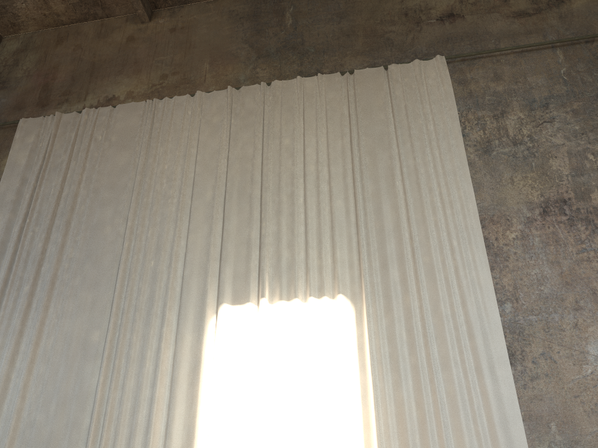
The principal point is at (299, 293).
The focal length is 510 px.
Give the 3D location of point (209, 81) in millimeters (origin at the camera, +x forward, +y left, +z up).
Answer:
(9357, 1624, 3858)

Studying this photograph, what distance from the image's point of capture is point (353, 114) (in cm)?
822

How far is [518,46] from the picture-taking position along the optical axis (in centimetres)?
829

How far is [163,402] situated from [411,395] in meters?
3.09

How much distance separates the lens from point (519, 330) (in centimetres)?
628

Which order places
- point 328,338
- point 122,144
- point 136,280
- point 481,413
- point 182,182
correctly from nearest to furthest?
point 481,413
point 328,338
point 136,280
point 182,182
point 122,144

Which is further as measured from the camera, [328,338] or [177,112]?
[177,112]

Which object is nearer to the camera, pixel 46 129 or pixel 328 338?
pixel 328 338

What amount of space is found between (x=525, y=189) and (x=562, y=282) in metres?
1.51

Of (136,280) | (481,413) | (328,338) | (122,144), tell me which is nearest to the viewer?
(481,413)

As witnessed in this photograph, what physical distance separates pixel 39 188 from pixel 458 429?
24.6ft

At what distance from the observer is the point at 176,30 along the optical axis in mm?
10234

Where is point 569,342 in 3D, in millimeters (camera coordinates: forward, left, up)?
(6112, -3223, -582)

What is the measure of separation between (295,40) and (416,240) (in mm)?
4977

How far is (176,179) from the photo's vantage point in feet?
26.9

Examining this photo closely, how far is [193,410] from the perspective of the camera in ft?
20.7

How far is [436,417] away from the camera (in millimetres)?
5792

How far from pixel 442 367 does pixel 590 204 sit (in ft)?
10.3

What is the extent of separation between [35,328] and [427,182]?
5908 millimetres

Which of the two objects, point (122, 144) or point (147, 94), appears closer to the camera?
point (122, 144)

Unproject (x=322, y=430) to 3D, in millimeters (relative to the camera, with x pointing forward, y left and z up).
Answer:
(5973, -268, -1595)

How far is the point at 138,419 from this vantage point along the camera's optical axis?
638 centimetres

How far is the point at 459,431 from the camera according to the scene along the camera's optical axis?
5.69 m
